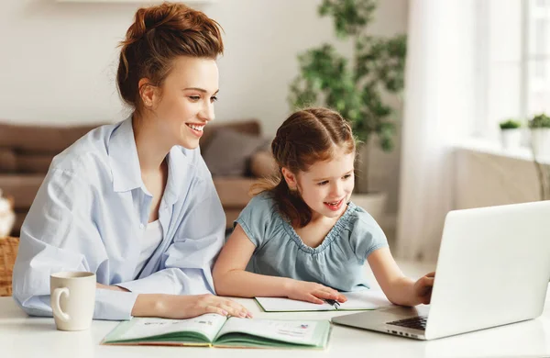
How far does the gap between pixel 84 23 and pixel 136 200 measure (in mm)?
4574

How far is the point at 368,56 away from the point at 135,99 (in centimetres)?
383

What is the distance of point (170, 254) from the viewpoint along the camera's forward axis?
1590 millimetres

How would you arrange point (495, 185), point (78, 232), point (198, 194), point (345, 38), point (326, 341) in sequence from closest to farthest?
point (326, 341) < point (78, 232) < point (198, 194) < point (495, 185) < point (345, 38)

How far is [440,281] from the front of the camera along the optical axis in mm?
1141

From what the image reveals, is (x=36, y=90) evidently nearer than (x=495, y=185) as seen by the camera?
No

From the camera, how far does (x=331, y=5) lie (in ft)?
17.0

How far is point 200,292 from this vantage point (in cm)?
153

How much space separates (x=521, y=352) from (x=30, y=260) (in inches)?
31.4

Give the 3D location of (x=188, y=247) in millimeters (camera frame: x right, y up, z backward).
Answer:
(-177, -140, -1603)

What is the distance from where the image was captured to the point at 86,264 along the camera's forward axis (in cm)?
141

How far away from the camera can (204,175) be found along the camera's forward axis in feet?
5.58

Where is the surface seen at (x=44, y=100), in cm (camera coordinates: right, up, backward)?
(-171, 58, -582)

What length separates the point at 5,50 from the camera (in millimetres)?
5762

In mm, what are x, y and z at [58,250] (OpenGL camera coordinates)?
(-372, -122, -1344)

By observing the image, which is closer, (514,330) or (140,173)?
(514,330)

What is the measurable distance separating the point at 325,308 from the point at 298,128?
0.46 meters

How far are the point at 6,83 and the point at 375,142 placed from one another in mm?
2766

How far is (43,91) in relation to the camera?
5812 mm

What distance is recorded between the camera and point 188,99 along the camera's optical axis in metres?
1.50

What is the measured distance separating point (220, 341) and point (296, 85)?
4460 millimetres

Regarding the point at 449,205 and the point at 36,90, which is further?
the point at 36,90

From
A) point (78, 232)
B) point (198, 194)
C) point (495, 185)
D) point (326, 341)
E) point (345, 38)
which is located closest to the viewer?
point (326, 341)
